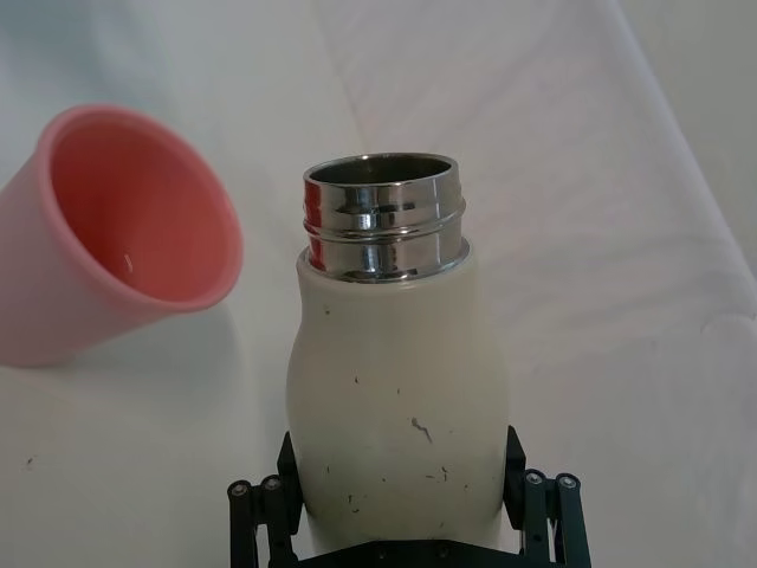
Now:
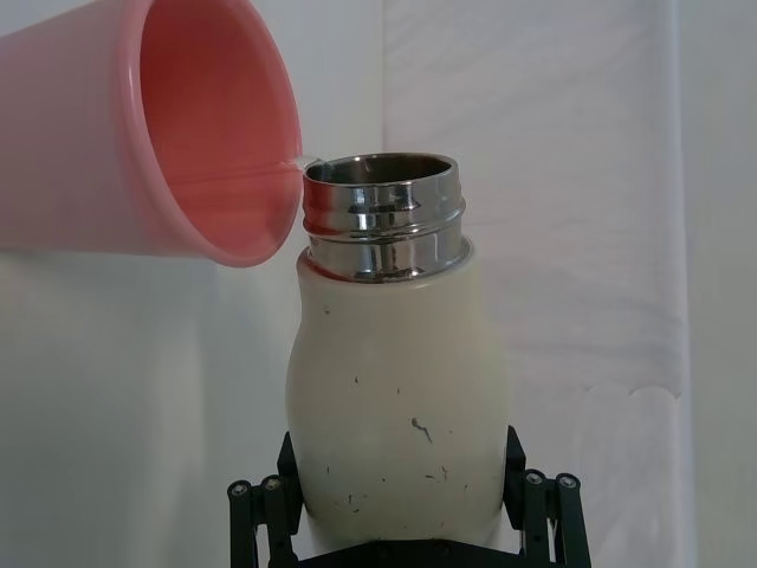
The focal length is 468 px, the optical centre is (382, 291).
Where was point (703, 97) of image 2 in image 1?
[661, 25]
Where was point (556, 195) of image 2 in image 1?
[550, 170]
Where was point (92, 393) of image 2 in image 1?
[156, 466]
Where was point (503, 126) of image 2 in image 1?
[477, 128]
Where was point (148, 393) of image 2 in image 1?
[207, 457]
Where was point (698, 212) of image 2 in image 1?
[703, 130]
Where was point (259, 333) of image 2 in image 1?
hidden
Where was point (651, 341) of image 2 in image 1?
[700, 271]
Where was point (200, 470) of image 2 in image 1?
hidden
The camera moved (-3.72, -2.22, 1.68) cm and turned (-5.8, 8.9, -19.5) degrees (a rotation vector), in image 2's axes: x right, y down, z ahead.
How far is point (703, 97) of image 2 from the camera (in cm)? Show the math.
Match in image 1: (661, 25)
Lens distortion: small
With the camera's turn undone = (661, 25) rotated by (5.8, -8.9, 19.5) degrees = (658, 82)
Shift in x = 658 − 703 = -45 px
Pixels from centre = 658 − 382 = 276 px
Depth = (focal length × move right − pixels from centre × move ahead) ÷ shift = (468 × (-3.72) − 276 × 1.68) ÷ (-45) = (-1740.96 − 463.68) ÷ (-45) = -2204.64 ÷ (-45) = 49.0 cm
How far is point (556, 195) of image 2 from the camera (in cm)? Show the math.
Match in image 1: (550, 170)
Lens distortion: small
With the camera's turn undone = (550, 170) rotated by (5.8, -8.9, 19.5) degrees = (513, 176)
Shift in x = 513 − 556 = -43 px
Pixels from centre = 513 − 382 = 131 px
Depth = (focal length × move right − pixels from centre × move ahead) ÷ shift = (468 × (-3.72) − 131 × 1.68) ÷ (-43) = (-1740.96 − 220.08) ÷ (-43) = -1961.04 ÷ (-43) = 45.6 cm
